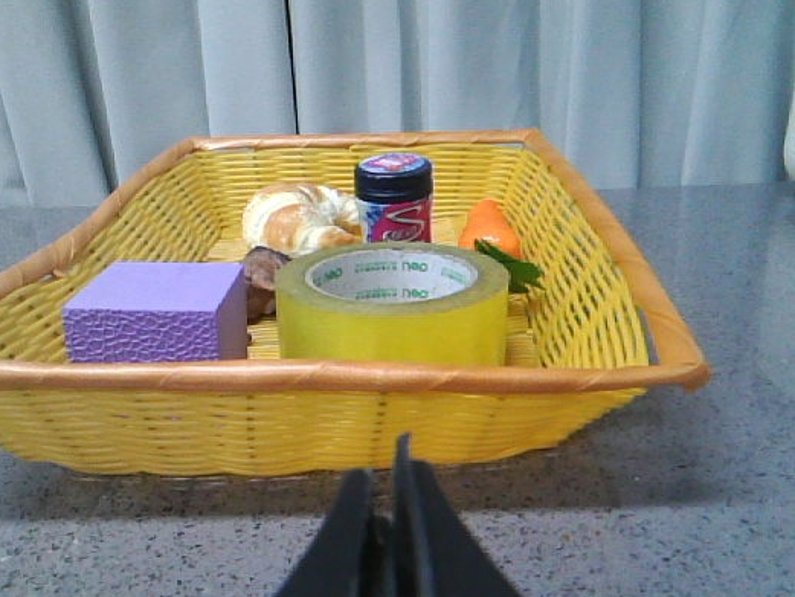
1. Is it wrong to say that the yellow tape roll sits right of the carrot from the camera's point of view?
Yes.
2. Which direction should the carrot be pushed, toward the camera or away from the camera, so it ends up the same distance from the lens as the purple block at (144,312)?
Toward the camera.
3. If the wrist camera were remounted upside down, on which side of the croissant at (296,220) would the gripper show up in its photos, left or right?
Left.
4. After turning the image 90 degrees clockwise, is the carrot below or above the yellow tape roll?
Below.
